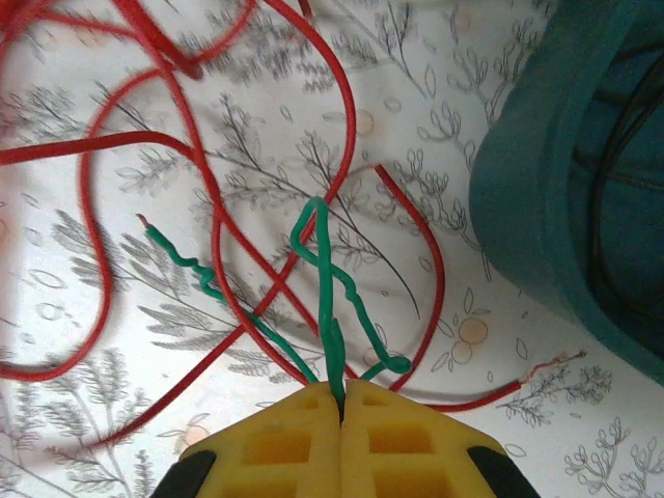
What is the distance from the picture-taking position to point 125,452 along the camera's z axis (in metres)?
0.147

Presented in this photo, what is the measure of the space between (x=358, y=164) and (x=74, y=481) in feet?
0.509

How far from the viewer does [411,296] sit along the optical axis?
15.9 centimetres

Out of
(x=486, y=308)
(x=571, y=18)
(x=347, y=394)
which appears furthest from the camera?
(x=486, y=308)

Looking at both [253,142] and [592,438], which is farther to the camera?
[592,438]

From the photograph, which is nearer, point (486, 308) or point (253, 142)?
point (253, 142)

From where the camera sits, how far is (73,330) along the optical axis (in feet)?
0.460

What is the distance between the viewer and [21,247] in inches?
5.31

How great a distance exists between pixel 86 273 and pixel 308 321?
0.079 m

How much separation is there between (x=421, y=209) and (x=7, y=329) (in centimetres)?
15.3

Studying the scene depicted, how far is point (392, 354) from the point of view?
160 millimetres

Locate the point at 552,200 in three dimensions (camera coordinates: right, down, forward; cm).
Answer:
(5.1, -1.1, 9.4)

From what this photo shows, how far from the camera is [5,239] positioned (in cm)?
13.4

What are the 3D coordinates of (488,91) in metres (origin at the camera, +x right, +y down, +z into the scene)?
(0.059, -0.061, 0.156)

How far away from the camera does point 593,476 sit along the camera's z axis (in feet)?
0.596

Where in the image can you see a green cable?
[327,291]

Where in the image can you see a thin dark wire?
(612, 156)

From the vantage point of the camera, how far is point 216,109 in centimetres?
14.1
